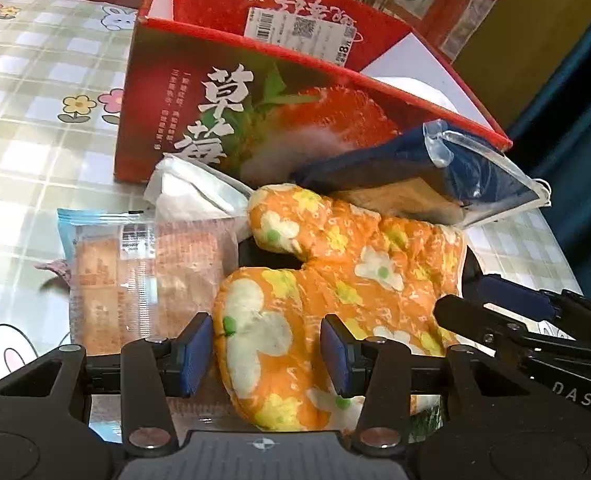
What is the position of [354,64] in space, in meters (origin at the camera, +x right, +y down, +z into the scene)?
(0.079, -0.223, 0.460)

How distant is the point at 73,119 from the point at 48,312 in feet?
0.58

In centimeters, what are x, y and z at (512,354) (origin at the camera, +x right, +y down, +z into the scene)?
(10.8, 5.7, 16.6)

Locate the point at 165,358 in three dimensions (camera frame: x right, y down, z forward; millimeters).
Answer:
(-34, 32, 96)

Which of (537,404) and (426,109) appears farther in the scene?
(426,109)

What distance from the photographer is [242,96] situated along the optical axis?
226 millimetres

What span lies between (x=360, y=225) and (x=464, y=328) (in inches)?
3.65

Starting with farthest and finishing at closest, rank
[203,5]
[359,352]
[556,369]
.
[203,5]
[556,369]
[359,352]

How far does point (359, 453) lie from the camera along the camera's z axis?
58 mm

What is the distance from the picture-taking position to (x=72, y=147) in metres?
0.27

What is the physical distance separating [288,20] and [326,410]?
1.337 ft

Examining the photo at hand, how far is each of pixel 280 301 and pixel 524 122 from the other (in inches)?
35.09

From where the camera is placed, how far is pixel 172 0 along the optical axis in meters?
0.34

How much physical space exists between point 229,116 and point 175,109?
34mm

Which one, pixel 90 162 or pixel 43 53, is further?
pixel 43 53

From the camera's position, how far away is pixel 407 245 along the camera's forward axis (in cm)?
26.1

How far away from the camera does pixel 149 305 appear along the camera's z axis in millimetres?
165

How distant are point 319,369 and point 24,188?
0.23 metres

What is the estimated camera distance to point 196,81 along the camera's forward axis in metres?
0.21

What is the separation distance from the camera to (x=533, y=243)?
19.48 inches

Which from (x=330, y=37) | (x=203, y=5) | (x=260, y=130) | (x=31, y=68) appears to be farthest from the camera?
(x=330, y=37)

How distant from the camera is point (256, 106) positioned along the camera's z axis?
233mm

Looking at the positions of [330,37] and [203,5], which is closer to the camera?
[203,5]
